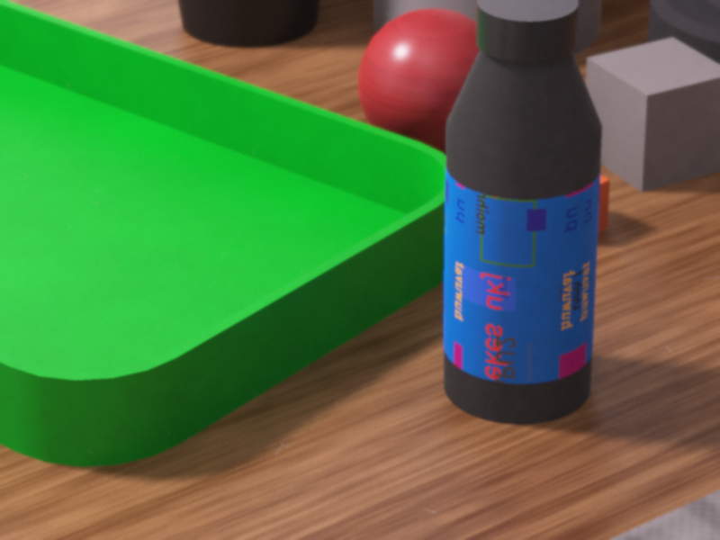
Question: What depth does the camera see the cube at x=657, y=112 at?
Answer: about 0.889 m

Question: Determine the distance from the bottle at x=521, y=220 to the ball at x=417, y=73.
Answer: about 0.178 m

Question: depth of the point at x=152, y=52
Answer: about 0.941 m

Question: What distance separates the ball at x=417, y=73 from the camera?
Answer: about 0.892 m

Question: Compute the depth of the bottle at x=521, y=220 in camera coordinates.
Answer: about 0.726 m

